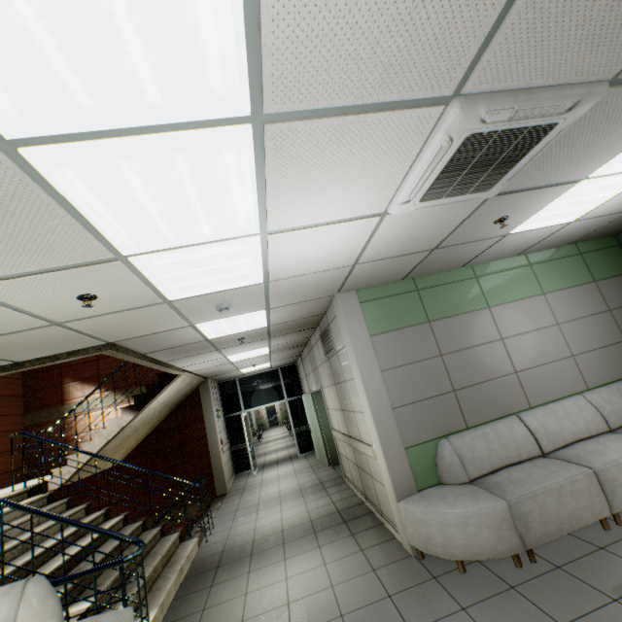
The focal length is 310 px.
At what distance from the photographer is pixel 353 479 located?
6.18 m

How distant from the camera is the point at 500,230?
11.9 feet

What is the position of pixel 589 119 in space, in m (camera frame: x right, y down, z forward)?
(1.81, -1.25, 2.02)

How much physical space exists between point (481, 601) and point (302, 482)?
5656mm

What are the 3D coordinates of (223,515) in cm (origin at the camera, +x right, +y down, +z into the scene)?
(-195, 454, 690)

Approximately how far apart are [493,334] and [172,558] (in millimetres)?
6014

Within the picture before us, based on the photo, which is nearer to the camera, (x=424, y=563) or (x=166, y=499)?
(x=424, y=563)

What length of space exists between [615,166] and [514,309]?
2325 millimetres

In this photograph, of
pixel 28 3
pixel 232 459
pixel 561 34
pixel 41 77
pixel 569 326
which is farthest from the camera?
pixel 232 459

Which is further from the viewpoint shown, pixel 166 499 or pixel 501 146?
pixel 166 499

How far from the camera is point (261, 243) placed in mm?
2506

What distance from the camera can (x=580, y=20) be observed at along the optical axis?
1340 millimetres

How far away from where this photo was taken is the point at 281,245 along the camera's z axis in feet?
8.50

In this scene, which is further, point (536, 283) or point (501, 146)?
point (536, 283)

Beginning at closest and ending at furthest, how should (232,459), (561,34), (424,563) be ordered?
1. (561,34)
2. (424,563)
3. (232,459)

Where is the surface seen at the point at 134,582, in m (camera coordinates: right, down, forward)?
(-2.27, 3.50, 4.01)

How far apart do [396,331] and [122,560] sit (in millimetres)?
4014

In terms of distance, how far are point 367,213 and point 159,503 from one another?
32.1 feet

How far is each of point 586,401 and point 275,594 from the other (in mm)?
4680

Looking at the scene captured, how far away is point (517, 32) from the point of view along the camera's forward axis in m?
1.32

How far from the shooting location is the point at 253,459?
34.3 feet

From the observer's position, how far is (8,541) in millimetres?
4137

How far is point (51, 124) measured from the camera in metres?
1.19
